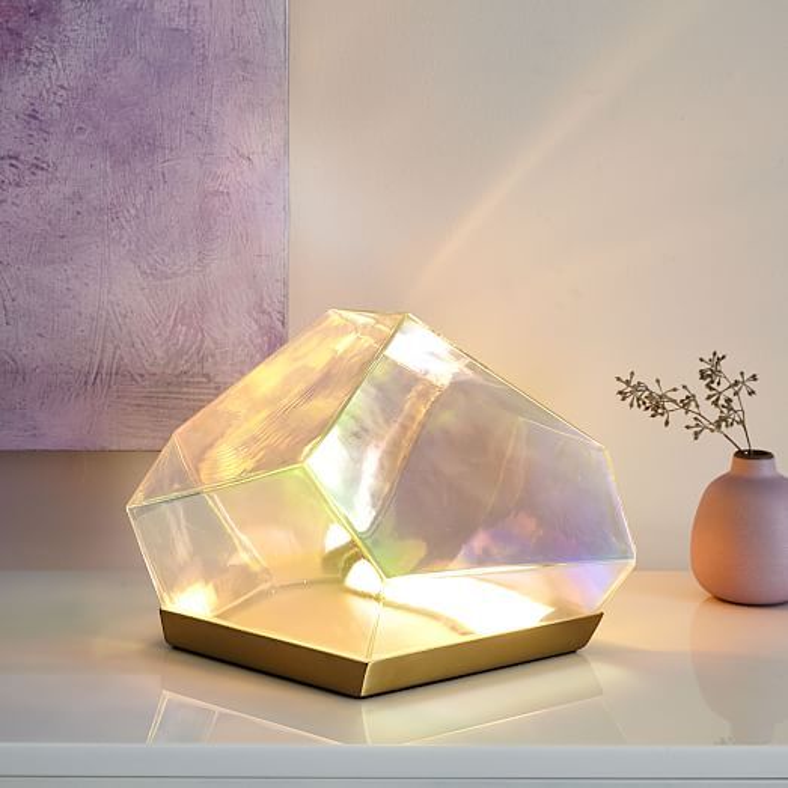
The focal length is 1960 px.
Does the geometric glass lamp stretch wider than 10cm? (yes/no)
Yes.

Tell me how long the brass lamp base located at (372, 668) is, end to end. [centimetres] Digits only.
25

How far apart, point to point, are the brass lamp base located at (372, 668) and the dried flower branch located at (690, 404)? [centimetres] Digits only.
44

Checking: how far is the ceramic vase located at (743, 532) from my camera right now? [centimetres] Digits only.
133

